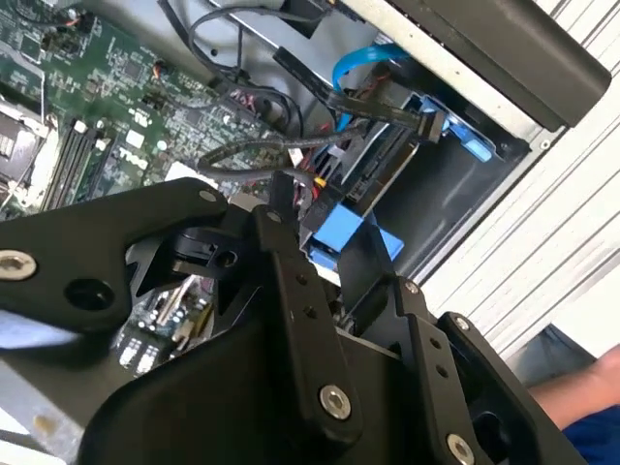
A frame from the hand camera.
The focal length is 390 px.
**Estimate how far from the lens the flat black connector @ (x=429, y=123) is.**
6.8 in

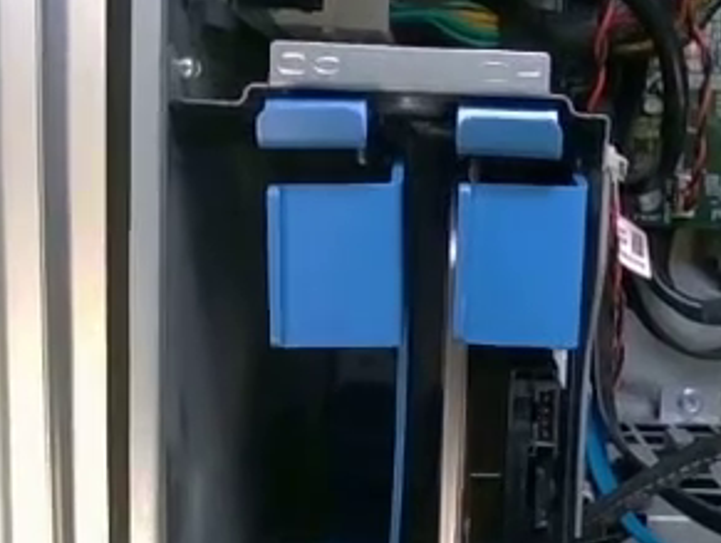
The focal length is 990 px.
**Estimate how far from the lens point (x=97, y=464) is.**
13.0 in

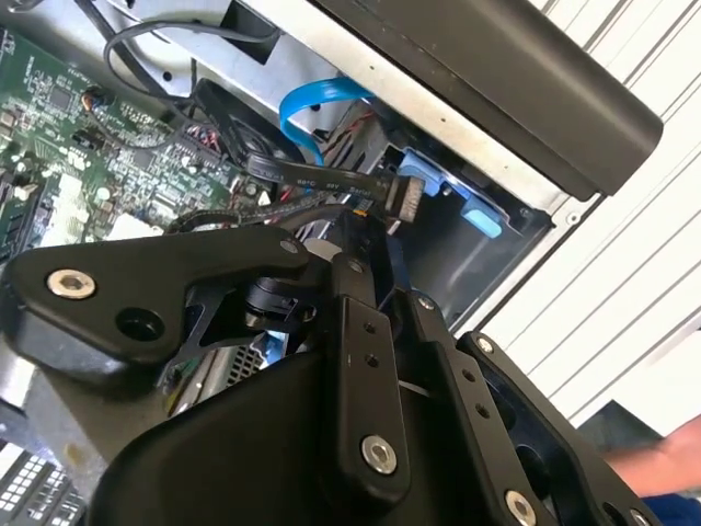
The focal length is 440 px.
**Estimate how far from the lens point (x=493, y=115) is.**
5.6 in

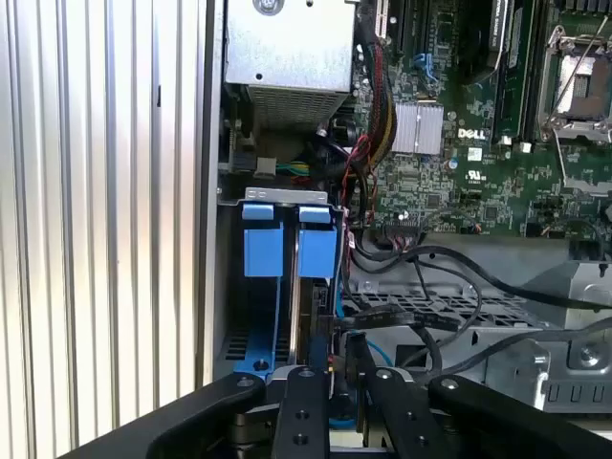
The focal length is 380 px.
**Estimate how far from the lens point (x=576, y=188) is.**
14.1 in

